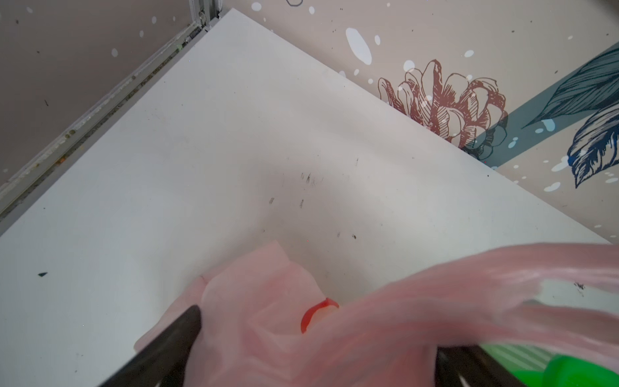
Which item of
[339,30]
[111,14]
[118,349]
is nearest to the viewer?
[118,349]

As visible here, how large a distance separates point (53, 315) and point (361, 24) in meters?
0.493

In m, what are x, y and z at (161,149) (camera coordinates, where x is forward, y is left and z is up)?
(0.269, 0.179, 0.050)

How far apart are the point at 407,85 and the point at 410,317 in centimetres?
41.8

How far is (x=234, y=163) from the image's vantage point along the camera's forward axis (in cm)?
29.2

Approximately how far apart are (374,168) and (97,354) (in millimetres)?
373

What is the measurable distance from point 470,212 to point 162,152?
1.588 ft

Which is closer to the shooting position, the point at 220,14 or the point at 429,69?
the point at 429,69

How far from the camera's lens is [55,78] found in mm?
249

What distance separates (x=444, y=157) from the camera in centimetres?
42.1

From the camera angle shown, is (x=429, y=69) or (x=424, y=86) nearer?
(x=429, y=69)

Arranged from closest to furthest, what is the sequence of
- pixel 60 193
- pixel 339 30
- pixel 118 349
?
1. pixel 118 349
2. pixel 60 193
3. pixel 339 30

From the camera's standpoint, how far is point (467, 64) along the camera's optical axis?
0.347 metres

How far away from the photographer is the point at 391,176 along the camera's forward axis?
36.5cm

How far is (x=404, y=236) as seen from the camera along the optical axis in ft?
1.099

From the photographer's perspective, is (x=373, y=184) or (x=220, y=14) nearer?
(x=373, y=184)

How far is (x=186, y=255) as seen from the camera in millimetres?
241

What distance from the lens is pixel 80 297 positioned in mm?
205

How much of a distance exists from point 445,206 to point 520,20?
25.6 centimetres

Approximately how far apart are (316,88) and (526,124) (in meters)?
0.372

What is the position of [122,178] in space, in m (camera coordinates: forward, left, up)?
(0.246, 0.206, 0.016)

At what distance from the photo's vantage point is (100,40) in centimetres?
27.6

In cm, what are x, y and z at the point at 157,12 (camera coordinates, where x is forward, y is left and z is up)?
(32.9, 22.9, 25.5)
